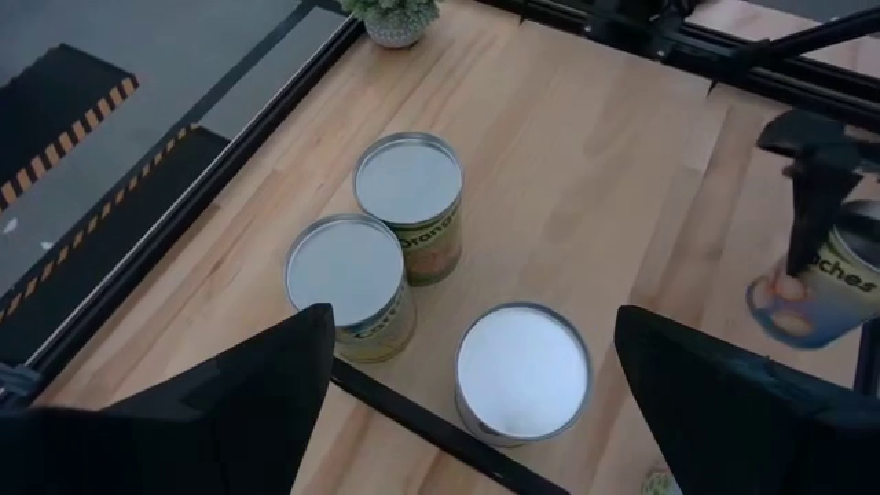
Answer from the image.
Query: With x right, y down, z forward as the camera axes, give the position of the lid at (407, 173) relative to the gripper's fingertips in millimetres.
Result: (-32, -67, 166)
